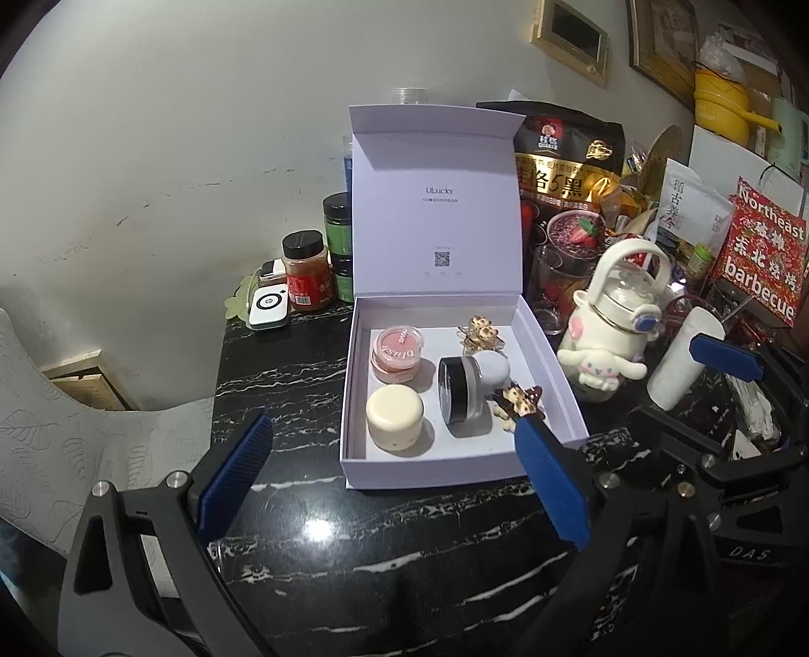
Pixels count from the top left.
- In the real world, how wide is the pink blush compact at (397,347)?
- 5.1 centimeters
- Width across the red-labelled jar at (307,270), please.
- 6.3 centimeters
- How far is the red-labelled jar at (307,270) from where the picture was taken?
- 41.8 centimeters
- Estimate, in the real 3D scene, the distance from the pink blush compact at (397,347) to the red-labelled jar at (307,270).
- 18.2 centimeters
- How far is the pink blush compact at (397,347) from where the picture was taken?
- 33.1 centimeters
